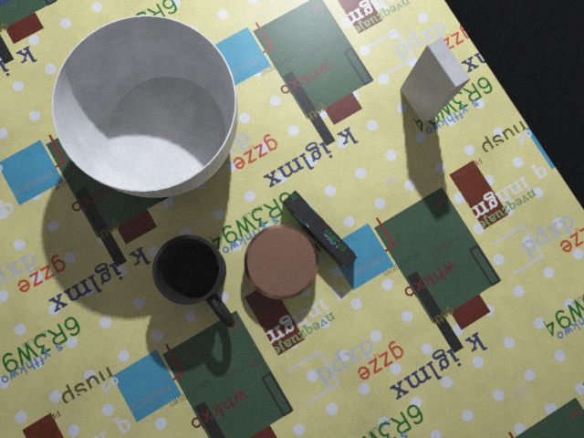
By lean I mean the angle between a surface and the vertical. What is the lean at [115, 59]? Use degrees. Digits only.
11

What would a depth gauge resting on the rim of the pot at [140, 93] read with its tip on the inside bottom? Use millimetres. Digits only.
105

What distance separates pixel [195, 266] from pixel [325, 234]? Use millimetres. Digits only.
157

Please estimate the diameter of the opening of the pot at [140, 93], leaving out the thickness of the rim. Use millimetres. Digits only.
182

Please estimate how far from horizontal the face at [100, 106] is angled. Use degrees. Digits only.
69

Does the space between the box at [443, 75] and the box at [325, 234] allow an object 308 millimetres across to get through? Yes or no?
no

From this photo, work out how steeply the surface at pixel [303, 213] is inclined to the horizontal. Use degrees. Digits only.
1

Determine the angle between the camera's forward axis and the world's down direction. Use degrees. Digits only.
7

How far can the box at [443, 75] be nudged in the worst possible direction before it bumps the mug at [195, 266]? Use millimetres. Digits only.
293

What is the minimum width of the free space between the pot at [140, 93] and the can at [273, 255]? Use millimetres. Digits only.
82

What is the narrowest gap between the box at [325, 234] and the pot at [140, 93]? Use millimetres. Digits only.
80

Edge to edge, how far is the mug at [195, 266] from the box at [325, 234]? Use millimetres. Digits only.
92

